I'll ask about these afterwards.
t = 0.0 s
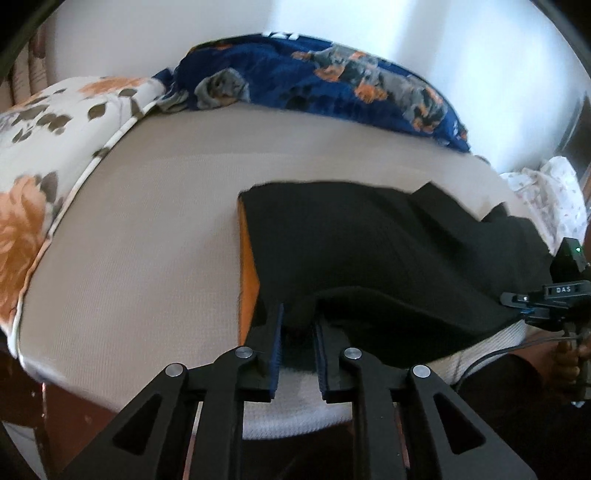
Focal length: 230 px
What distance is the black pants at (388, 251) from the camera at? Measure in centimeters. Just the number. 17.9
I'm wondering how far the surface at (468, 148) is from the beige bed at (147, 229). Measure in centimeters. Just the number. 88.8
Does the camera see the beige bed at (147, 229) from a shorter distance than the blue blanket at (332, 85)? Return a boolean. True
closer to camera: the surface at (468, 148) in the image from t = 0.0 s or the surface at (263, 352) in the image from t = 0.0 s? surface at (263, 352) in the image from t = 0.0 s
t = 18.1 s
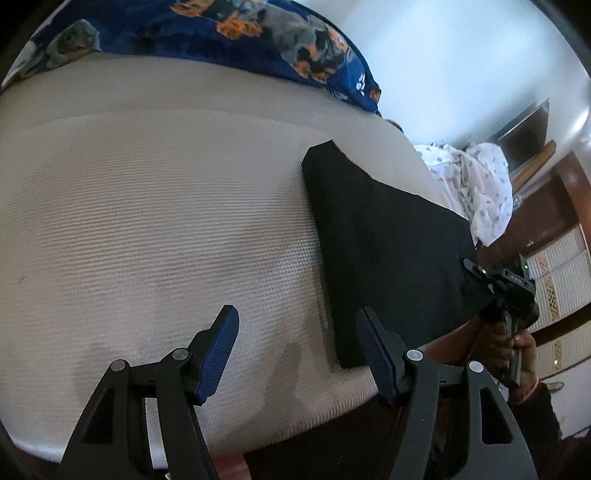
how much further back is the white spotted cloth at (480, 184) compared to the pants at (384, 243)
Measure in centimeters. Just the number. 54.5
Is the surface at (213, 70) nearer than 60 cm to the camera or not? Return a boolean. True
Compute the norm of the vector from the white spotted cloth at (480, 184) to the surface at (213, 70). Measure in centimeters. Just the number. 112.1
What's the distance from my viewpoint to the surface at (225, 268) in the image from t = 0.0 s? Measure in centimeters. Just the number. 18.9
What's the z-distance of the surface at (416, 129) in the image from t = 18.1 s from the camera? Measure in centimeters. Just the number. 80.6
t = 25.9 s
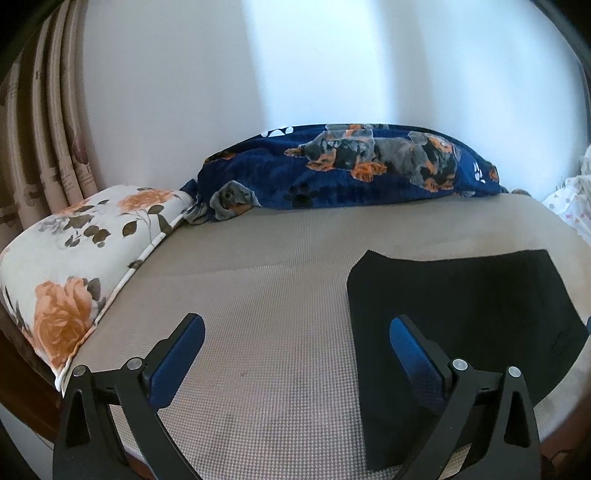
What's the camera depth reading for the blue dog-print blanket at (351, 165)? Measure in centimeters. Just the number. 46.6
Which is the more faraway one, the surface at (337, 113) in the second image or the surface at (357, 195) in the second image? surface at (337, 113) in the second image
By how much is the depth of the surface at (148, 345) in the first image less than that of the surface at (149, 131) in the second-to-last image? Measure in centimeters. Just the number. 4.3
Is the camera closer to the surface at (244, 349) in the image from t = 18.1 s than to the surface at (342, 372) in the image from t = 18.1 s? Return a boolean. True
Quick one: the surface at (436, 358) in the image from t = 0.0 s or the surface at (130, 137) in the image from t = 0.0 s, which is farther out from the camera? surface at (130, 137) in the image from t = 0.0 s
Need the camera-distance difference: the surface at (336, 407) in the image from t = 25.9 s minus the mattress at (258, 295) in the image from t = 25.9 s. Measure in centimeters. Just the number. -14.2
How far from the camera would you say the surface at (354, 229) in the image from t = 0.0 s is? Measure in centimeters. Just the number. 18.6
